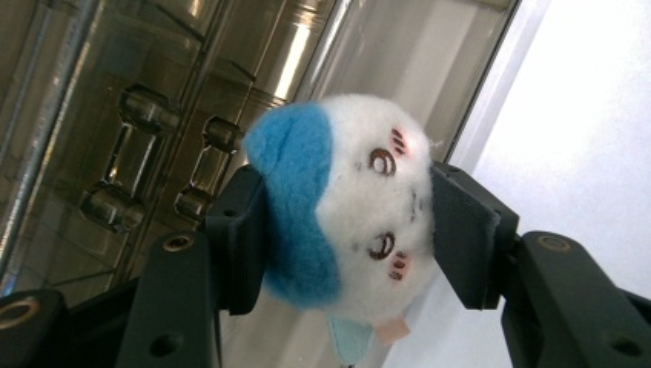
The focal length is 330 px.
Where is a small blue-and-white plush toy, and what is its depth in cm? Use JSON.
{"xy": [343, 220], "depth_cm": 7.2}
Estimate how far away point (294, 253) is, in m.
0.07
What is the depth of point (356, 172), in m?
0.07
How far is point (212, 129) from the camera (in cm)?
11.0
